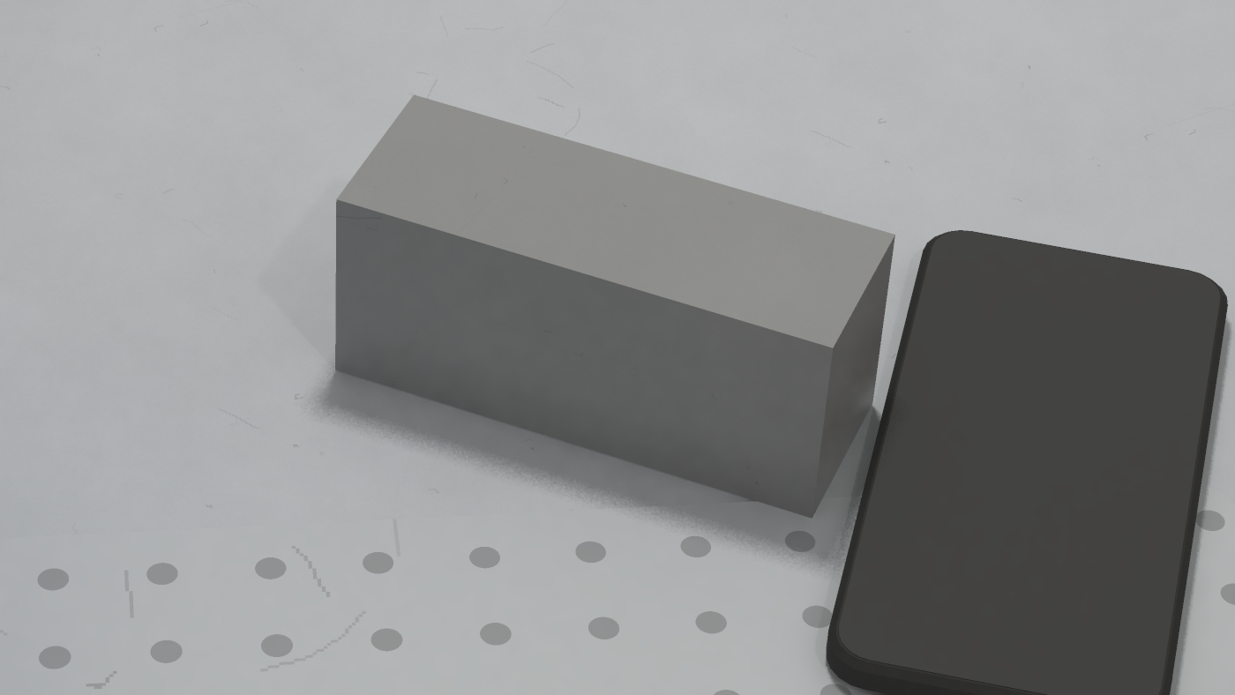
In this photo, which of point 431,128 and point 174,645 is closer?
point 174,645

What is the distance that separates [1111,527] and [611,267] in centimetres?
11.9

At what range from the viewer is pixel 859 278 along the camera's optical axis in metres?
0.79

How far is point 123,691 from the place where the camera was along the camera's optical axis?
757 mm

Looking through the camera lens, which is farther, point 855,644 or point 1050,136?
point 1050,136

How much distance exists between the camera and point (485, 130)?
32.34 inches

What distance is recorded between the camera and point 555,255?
791mm

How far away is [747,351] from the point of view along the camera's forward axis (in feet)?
2.57

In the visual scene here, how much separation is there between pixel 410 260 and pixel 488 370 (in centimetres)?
3.1

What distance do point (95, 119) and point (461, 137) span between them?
11.9 centimetres

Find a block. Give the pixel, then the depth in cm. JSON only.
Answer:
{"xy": [610, 302], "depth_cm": 78.9}

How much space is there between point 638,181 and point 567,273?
3.4 cm

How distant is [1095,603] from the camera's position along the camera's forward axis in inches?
30.67

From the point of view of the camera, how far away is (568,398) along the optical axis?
81.1 cm

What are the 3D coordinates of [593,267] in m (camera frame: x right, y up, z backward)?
(-0.005, 0.017, -0.788)

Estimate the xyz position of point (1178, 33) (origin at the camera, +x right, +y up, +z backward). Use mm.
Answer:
(141, 79, -945)

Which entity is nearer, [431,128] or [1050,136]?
[431,128]

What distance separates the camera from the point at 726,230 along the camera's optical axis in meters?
0.80
